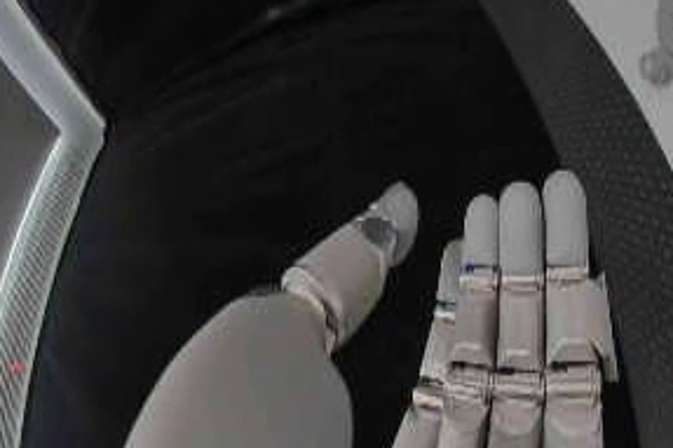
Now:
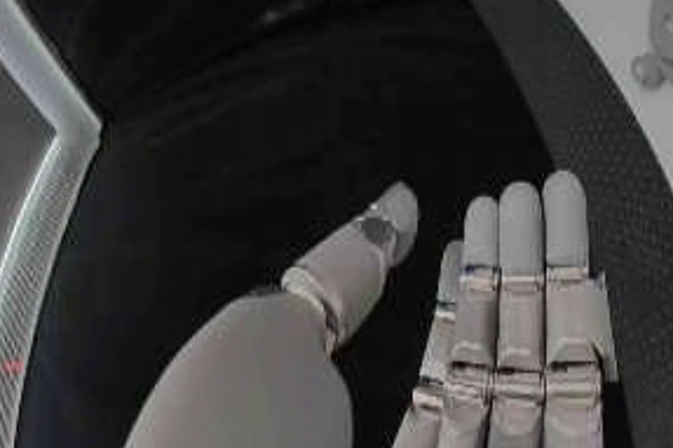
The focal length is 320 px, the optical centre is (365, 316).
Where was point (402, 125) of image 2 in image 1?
[405, 122]
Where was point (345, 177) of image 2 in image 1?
[348, 174]
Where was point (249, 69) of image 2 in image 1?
[252, 67]
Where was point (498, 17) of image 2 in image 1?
[501, 12]
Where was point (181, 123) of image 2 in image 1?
[184, 121]
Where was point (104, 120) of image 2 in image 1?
[107, 120]
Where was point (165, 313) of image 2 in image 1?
[168, 312]
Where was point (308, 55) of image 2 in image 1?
[310, 52]
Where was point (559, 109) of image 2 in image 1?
[564, 105]
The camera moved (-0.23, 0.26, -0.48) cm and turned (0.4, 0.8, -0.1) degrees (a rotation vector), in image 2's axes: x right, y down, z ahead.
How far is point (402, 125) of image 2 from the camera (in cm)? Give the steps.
In image 1: (405, 122)
Lens distortion: too large to triangulate
Depth by eye ≈ 82.1 cm
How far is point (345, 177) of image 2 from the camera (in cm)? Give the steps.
In image 1: (348, 174)
Lens distortion: too large to triangulate
Depth by eye ≈ 81.0 cm
